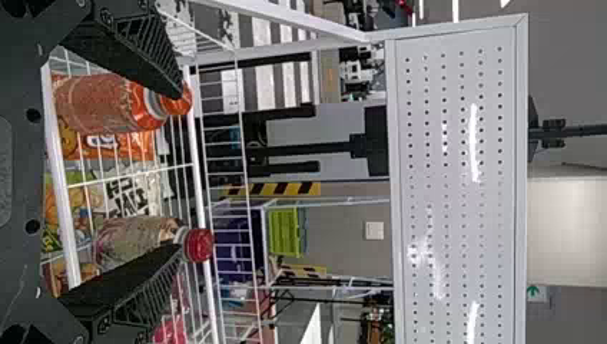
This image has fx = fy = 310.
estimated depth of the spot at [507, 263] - 46.3 cm.
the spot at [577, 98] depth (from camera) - 244.0 cm.
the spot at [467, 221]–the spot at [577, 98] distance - 283.6 cm.
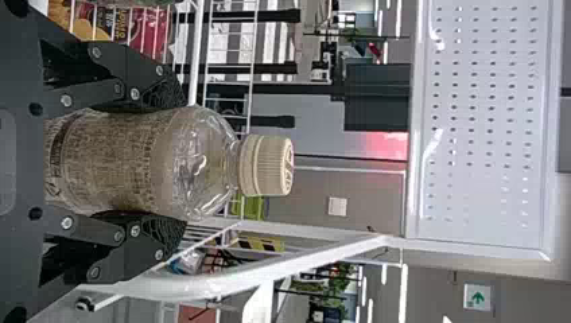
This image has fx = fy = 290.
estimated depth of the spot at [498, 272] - 183.3 cm.
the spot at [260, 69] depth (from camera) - 171.6 cm.
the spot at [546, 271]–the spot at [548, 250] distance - 195.3 cm.
